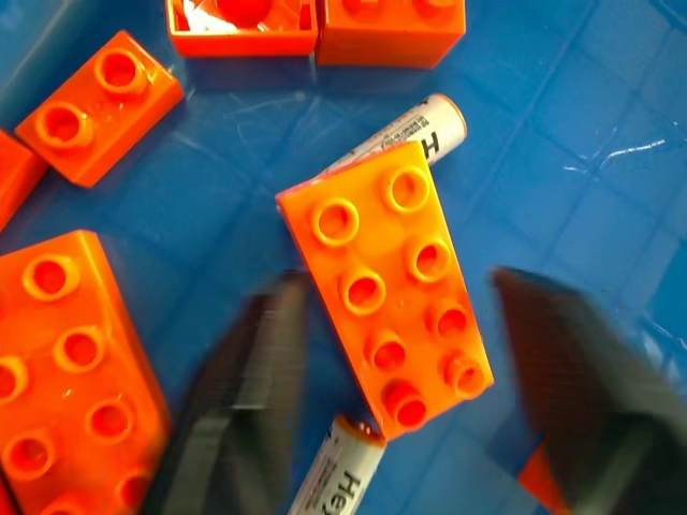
### Estimate the distance between the camera and the orange brick seen at 392,312.
a. 94 mm
b. 464 mm
c. 272 mm
d. 160 mm
a

### In this photo, does the point at 50,398 lie less than 43 mm from the point the shot was taken from?
a. Yes
b. No
b

### how far between the orange brick seen at 392,312 and the point at 560,58
a. 62 mm
b. 178 mm
c. 302 mm
d. 105 mm
d

### What's the depth of the point at 213,229 in this frame?
a. 845 mm
b. 110 mm
c. 217 mm
d. 428 mm
b

### How far into the scene is the point at 453,447, counting from the camera?
a. 33 mm
b. 64 mm
c. 236 mm
d. 123 mm
d

### From the camera's point of view, which is nearer: the point at 184,205 or the point at 645,332?
a. the point at 184,205
b. the point at 645,332
a

### Let me know the depth of the point at 297,148.
a. 162 mm
b. 114 mm
c. 230 mm
b

